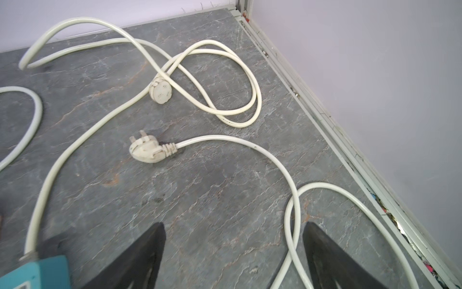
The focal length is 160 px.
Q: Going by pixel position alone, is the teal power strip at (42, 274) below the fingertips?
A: Yes.
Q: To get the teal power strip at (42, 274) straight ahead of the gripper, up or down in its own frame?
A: Move the gripper down.
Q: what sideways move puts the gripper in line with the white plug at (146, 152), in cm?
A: Looks like 10.7 cm to the left.
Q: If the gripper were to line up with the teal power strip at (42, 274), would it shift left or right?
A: The teal power strip at (42, 274)? left.
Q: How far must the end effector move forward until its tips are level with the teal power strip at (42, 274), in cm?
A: Close to 2.1 cm.
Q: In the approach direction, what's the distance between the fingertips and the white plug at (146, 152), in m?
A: About 0.116 m along the axis.
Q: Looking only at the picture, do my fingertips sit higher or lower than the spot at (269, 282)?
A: In the picture, the fingertips appear higher than the spot at (269, 282).
